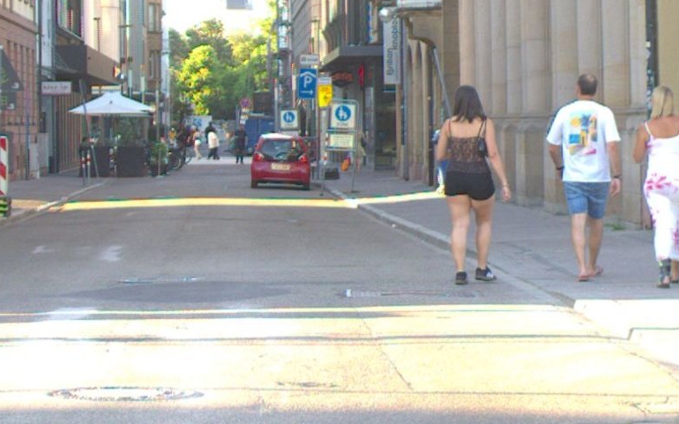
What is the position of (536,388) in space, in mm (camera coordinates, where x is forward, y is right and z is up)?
(16119, 1048, -930)

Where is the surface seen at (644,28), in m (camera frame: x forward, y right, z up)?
(39.17, 3.94, 2.36)

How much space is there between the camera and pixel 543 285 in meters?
25.4

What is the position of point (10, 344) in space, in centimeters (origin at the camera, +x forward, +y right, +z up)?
(1906, -208, -83)

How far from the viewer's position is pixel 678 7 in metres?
35.4

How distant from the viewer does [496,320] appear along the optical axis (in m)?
21.0

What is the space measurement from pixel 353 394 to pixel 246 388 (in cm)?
56

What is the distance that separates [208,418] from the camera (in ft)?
47.3

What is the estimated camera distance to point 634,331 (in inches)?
792

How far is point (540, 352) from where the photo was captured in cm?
1833

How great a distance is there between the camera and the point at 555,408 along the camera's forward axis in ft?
50.1

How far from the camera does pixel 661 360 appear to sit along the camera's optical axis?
57.7 feet

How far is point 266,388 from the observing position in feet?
51.6
